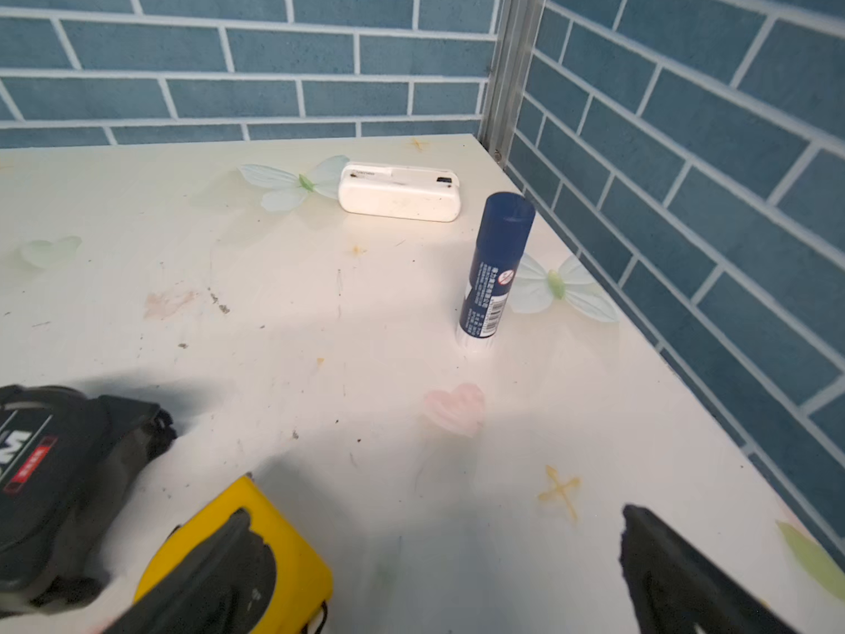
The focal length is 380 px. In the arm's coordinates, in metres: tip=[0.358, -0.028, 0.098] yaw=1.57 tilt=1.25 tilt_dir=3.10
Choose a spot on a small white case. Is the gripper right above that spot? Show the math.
Small white case: pixel (401, 191)
Going straight down, the gripper lands at: (410, 599)
Error right in the image ≈ -0.019 m
Error up in the image ≈ 0.262 m
Image right, in the arm's axes = (cos(yaw), sin(yaw)) = (cos(1.57), sin(1.57)) = (0.001, 1.000)
Image up, in the arm's axes = (-sin(yaw), cos(yaw)) = (-1.000, 0.001)
Move = error right × image right + error up × image up = -0.019 × (0.001, 1.000) + 0.262 × (-1.000, 0.001) = (-0.262, -0.019) m
Goal = tip + move = (0.358, -0.028) + (-0.262, -0.019) = (0.096, -0.047) m
Distance to move = √((-0.262)² + (-0.019)²) = 0.263 m
Lined up (within 0.02 m)? 0.263 ≥ 0.02, so no
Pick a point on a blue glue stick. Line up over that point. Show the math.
Blue glue stick: pixel (495, 260)
Going straight down, the gripper lands at: (410, 599)
Error right in the image ≈ 0.036 m
Error up in the image ≈ 0.126 m
Image right, in the arm's axes = (cos(yaw), sin(yaw)) = (cos(1.57), sin(1.57)) = (0.001, 1.000)
Image up, in the arm's axes = (-sin(yaw), cos(yaw)) = (-1.000, 0.001)
Move = error right × image right + error up × image up = 0.036 × (0.001, 1.000) + 0.126 × (-1.000, 0.001) = (-0.126, 0.036) m
Goal = tip + move = (0.358, -0.028) + (-0.126, 0.036) = (0.232, 0.008) m
Distance to move = √((-0.126)² + 0.036²) = 0.131 m
Lined up already (within 0.02 m)? 0.131 ≥ 0.02, so no
